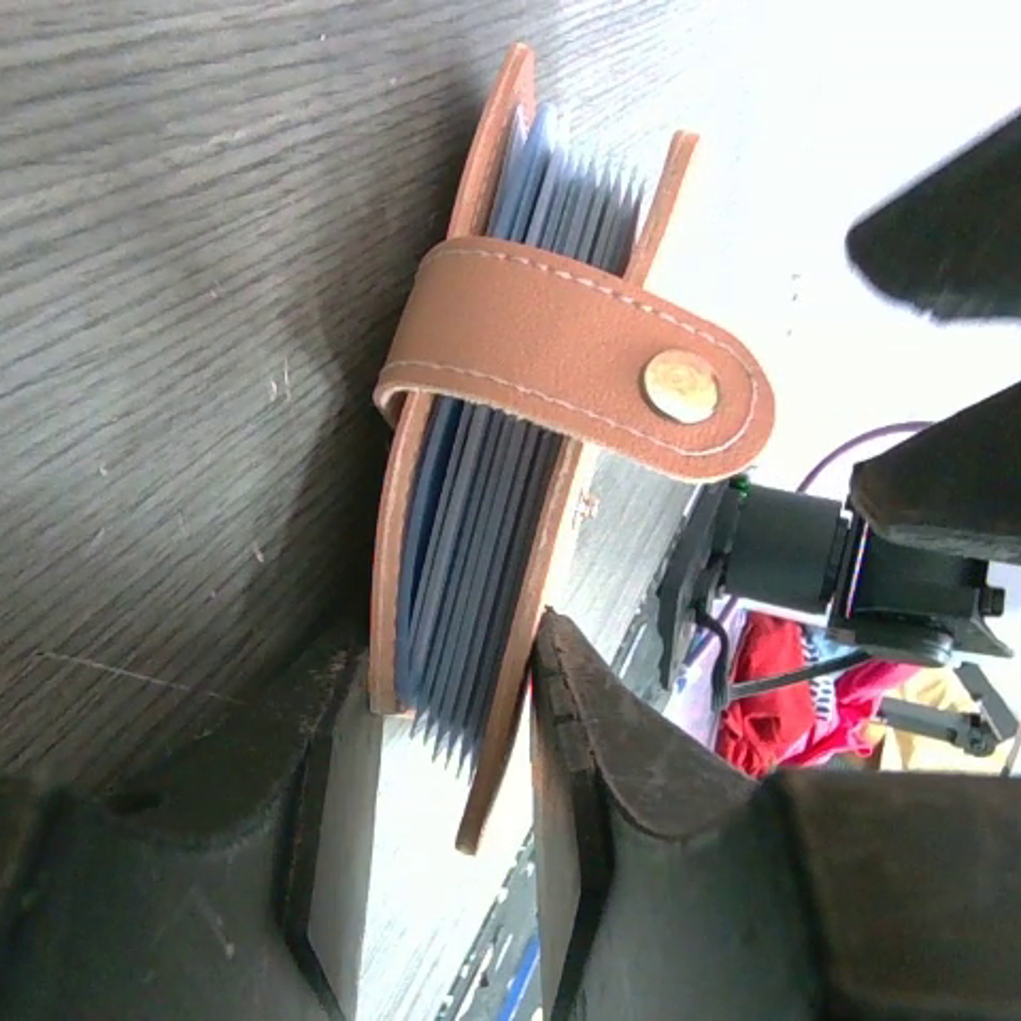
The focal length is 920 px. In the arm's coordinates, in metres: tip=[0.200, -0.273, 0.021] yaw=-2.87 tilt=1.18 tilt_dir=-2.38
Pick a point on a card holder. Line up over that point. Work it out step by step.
Card holder: pixel (539, 339)
Where the gripper would land: (367, 607)
Gap right in the image ≈ -0.011 m (measured in the arm's xy plane; from this camera angle, the point appears right of the landing spot)
Gap up in the image ≈ 0.051 m
Image right, in the arm's axes = (cos(yaw), sin(yaw)) = (cos(-2.87), sin(-2.87)) = (-0.963, -0.268)
Image up, in the arm's axes = (-sin(yaw), cos(yaw)) = (0.268, -0.963)
Move = gap right × image right + gap up × image up = -0.011 × (-0.963, -0.268) + 0.051 × (0.268, -0.963) = (0.024, -0.046) m
Target = tip + move = (0.200, -0.273) + (0.024, -0.046) = (0.224, -0.319) m
Length of the move = √(0.024² + (-0.046)²) = 0.052 m
Already lined up (within 0.02 m)? 0.052 ≥ 0.02, so no
